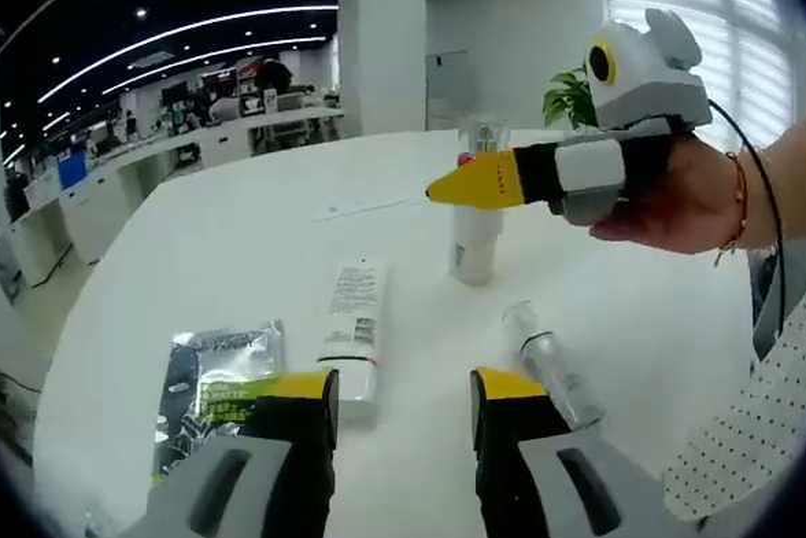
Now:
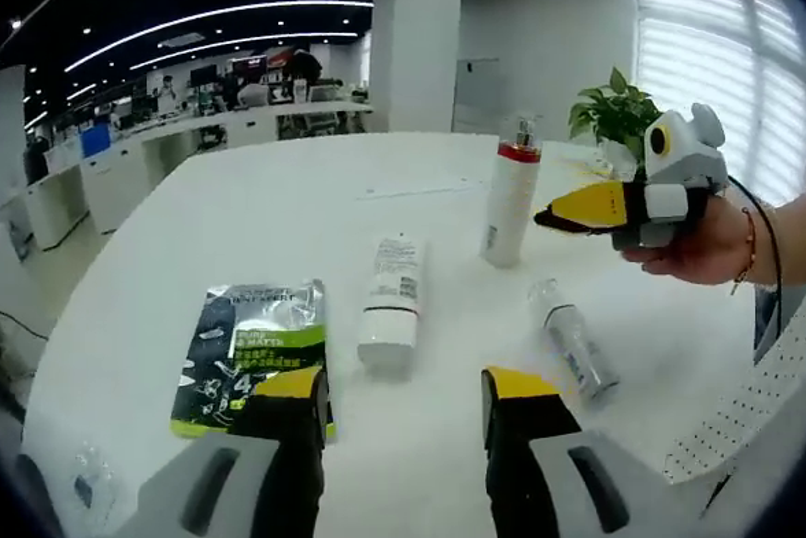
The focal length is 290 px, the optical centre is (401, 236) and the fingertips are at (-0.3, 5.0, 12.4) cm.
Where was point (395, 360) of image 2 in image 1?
[354, 414]
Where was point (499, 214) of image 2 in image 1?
[464, 230]
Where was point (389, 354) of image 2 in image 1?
[347, 410]
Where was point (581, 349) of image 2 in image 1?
[558, 387]
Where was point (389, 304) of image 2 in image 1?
[342, 353]
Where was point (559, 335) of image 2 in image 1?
[536, 369]
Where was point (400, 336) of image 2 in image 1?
[355, 391]
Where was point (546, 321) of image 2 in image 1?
[521, 350]
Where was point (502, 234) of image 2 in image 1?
[470, 249]
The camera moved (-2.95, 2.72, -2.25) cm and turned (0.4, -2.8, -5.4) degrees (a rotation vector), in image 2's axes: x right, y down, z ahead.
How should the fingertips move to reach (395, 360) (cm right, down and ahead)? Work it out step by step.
Same point in image 1: (354, 414)
Lens distortion: too large to triangulate
Depth by eye ≈ 18.9 cm
Right of the camera ≈ -0.4 cm
Down from the camera ≈ 8.6 cm
From the fingertips = (right, down, depth) - fingertips = (-0.4, 8.6, 18.9) - (-0.3, 5.0, 12.4) = (-0.1, 3.6, 6.5) cm
Is that point where the fingertips would close? no
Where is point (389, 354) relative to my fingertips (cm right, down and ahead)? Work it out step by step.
Same point in image 1: (347, 410)
Lens distortion: too large to triangulate
Depth by eye ≈ 18.6 cm
Right of the camera ≈ -0.8 cm
Down from the camera ≈ 8.0 cm
From the fingertips = (right, down, depth) - fingertips = (-0.8, 8.0, 18.6) - (-0.3, 5.0, 12.4) = (-0.5, 3.0, 6.2) cm
Is that point where the fingertips would close? no
